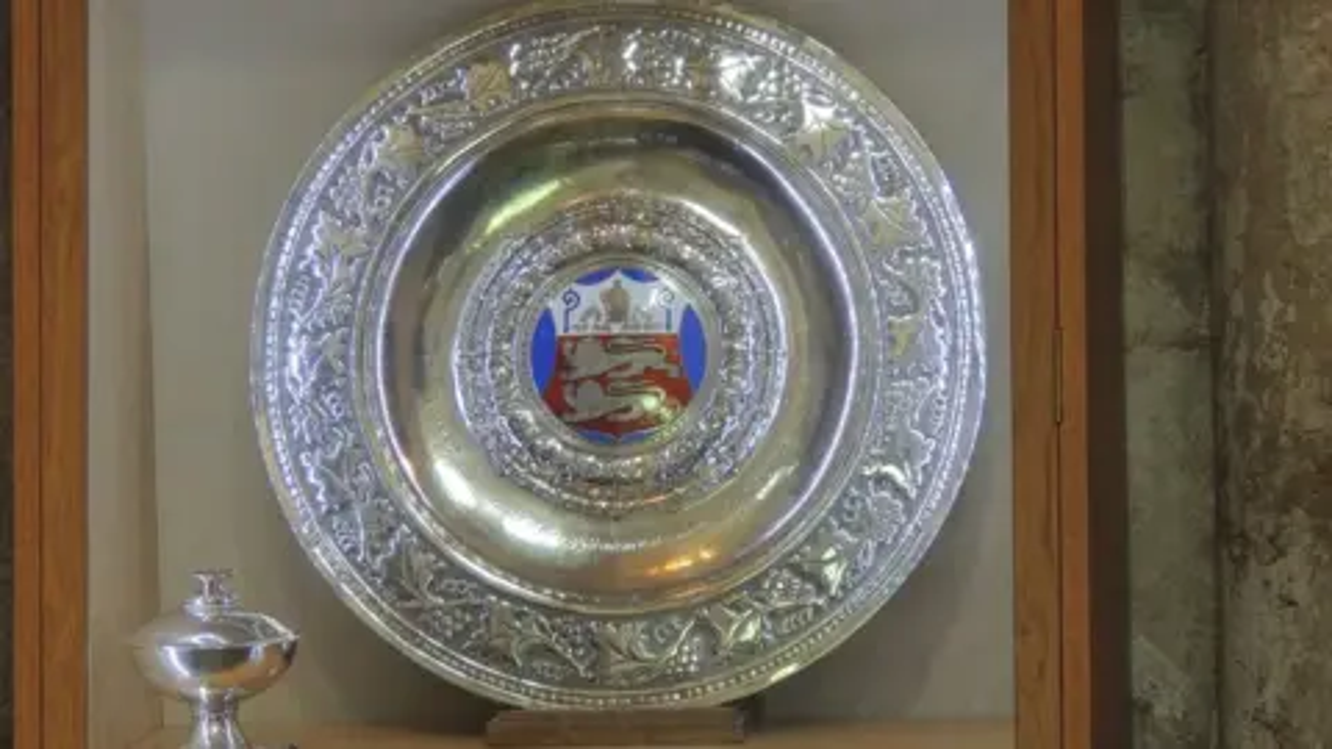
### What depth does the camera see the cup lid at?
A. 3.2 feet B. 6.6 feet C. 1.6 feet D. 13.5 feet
B

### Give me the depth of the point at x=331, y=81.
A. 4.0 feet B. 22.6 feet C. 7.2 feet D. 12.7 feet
C

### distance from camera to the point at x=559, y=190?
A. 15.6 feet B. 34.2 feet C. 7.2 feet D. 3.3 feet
C

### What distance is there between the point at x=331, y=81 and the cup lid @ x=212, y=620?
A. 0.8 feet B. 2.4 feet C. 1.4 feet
C

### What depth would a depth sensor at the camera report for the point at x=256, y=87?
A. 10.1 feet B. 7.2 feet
B

